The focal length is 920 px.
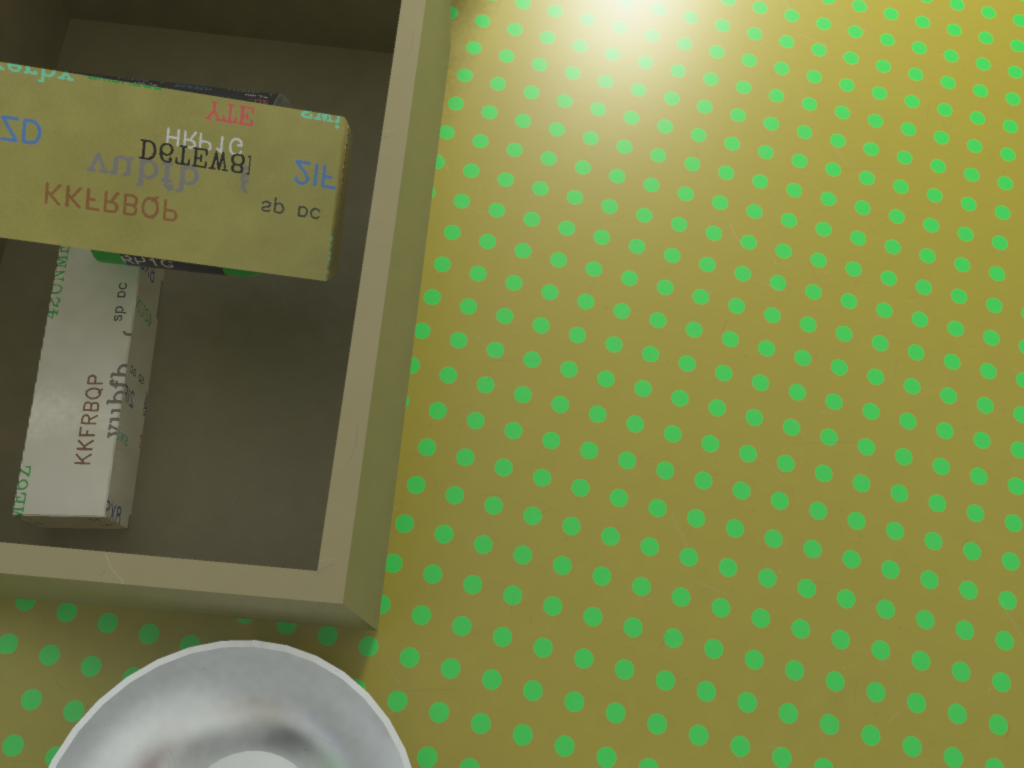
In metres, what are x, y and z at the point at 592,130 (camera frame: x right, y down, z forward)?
(0.053, -0.167, 0.607)

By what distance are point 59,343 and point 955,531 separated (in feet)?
1.689

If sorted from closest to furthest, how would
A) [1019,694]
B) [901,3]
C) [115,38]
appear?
[1019,694] → [115,38] → [901,3]

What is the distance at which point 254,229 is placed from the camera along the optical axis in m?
0.408

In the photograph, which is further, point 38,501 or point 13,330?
point 13,330

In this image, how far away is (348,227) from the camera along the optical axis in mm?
571

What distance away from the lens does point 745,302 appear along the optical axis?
1.886 ft

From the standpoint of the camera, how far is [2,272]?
547mm

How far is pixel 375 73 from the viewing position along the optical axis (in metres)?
0.607

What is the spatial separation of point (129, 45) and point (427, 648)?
43.0cm

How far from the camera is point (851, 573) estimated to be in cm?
52.6

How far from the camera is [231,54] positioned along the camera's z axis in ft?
1.983

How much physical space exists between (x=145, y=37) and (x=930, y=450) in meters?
0.561

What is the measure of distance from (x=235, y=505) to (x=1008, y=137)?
556mm

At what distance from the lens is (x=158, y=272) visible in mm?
542

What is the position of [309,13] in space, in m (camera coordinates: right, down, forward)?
(-0.128, -0.234, 0.582)

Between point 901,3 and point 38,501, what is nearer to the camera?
point 38,501

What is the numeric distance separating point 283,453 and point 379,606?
103 millimetres

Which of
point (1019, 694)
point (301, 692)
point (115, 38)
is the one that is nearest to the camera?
point (301, 692)

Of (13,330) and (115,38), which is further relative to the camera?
(115,38)

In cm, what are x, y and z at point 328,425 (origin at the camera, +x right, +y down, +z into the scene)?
(-10.6, 2.4, 53.1)

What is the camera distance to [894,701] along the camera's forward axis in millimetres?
505

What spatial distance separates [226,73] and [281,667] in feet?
1.239
